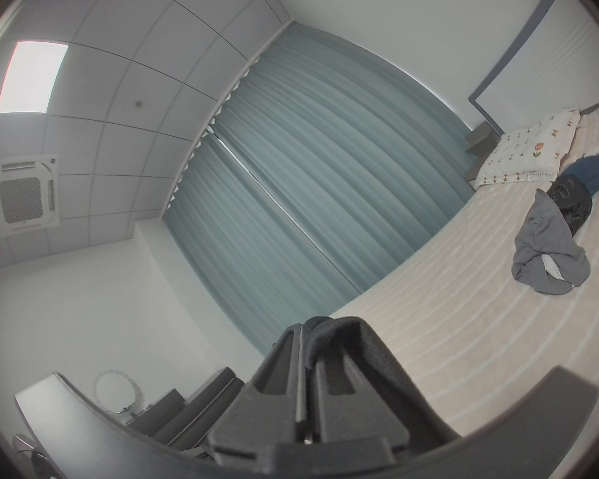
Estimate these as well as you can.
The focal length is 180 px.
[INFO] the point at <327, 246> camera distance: 162 cm
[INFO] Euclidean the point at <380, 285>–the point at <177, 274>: 244 cm
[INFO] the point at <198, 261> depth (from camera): 233 cm
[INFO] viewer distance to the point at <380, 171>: 134 cm
